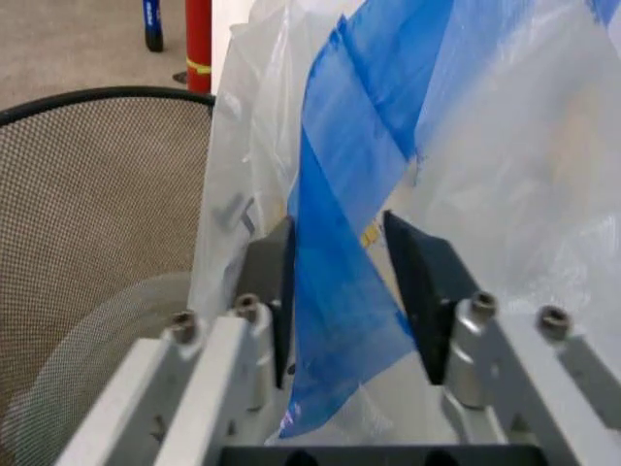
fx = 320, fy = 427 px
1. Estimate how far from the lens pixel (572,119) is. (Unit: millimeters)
244 millimeters.
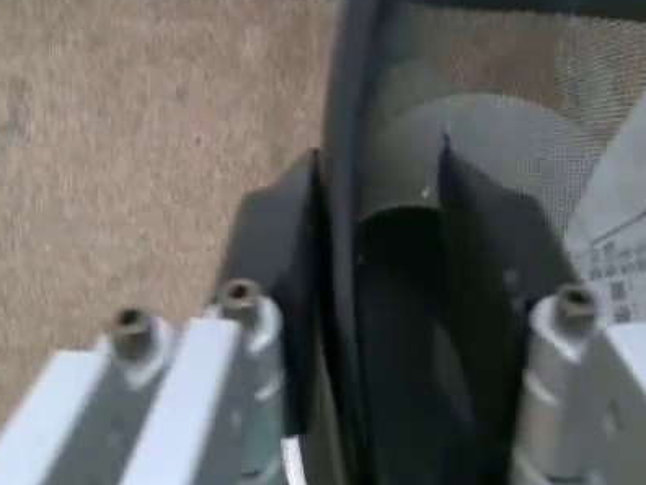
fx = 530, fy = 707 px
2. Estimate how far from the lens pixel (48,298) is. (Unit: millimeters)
419 millimeters.
